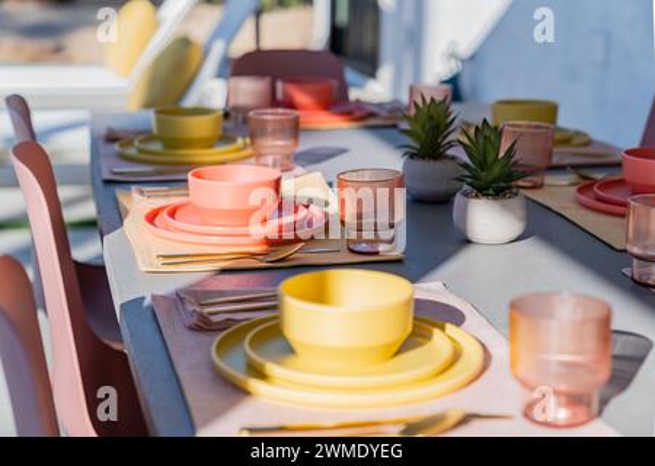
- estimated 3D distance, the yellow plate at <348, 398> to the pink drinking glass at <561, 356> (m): 0.21
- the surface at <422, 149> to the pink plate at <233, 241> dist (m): 0.51
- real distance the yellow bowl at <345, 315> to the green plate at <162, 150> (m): 1.38
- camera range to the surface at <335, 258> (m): 2.14
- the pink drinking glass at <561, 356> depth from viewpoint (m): 1.55
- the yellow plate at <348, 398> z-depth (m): 1.58
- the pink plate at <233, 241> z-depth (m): 2.18
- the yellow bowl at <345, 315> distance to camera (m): 1.59
